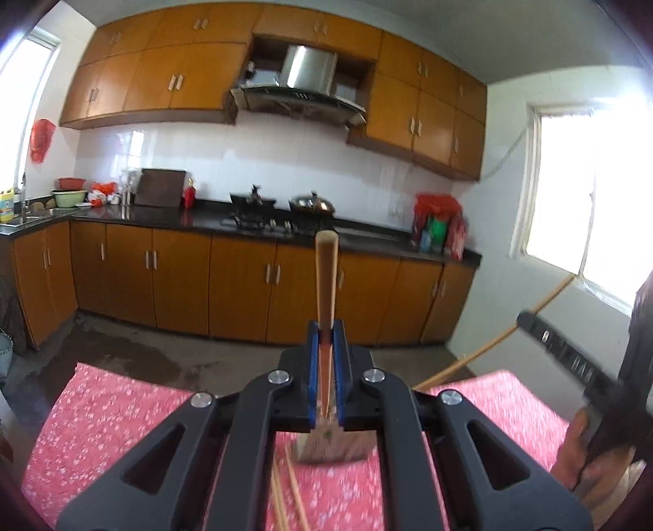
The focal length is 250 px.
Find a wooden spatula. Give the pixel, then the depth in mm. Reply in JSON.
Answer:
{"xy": [333, 445], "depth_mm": 299}

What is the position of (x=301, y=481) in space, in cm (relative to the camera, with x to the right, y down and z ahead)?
(-3.5, 32.7, 27.7)

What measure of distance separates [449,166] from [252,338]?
1880 mm

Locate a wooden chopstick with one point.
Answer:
(325, 282)

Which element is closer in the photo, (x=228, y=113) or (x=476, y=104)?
(x=228, y=113)

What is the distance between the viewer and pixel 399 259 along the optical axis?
155.4 cm

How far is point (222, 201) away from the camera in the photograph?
1.723 meters

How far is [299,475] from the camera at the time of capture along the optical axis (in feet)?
0.946

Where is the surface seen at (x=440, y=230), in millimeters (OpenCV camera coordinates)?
(959, -303, 1910)

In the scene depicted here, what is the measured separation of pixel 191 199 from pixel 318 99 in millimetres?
1112

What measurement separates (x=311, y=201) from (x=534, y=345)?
174.5 centimetres

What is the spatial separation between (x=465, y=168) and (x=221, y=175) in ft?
6.225

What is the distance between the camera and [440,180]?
6.730 ft

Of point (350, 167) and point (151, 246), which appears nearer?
point (151, 246)

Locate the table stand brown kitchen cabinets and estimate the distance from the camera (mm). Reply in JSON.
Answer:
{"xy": [245, 286], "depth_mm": 1393}

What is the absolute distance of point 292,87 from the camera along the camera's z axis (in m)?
1.177

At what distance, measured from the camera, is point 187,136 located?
1.513 metres

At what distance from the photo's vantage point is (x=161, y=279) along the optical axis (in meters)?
1.258

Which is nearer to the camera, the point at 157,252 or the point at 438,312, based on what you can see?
the point at 157,252

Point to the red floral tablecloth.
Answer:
(102, 413)

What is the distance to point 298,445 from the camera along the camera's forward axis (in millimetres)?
309
